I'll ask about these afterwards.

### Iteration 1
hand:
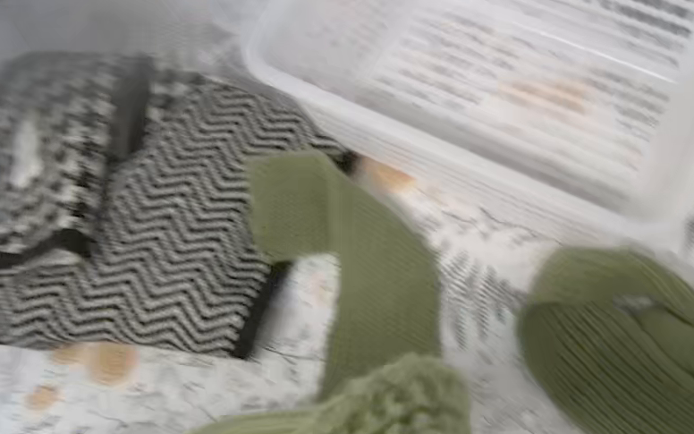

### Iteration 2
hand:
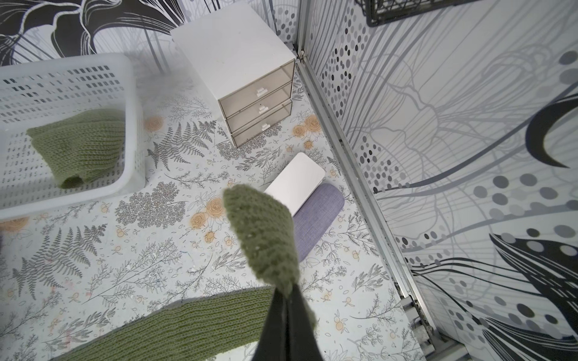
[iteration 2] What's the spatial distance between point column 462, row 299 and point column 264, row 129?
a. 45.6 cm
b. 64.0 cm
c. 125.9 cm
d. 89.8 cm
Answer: a
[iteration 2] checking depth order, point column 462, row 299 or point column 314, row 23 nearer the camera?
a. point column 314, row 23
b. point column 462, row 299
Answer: b
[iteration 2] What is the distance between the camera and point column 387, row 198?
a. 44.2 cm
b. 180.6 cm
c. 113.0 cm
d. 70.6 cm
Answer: a
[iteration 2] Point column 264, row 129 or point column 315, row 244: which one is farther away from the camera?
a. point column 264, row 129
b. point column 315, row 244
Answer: a
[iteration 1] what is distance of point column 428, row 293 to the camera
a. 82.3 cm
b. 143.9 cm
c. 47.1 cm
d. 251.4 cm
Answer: c
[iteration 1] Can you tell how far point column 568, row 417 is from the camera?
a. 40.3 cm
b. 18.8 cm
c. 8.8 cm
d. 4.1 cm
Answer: a
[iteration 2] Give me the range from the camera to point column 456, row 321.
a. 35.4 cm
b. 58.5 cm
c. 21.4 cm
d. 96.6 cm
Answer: a
